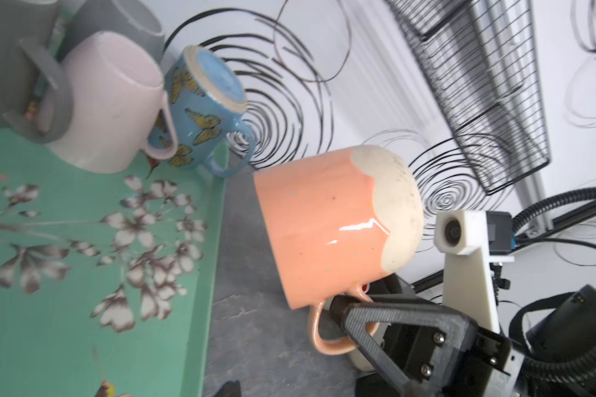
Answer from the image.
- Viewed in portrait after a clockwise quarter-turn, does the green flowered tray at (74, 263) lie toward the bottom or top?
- top
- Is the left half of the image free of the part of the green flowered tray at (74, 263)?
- no
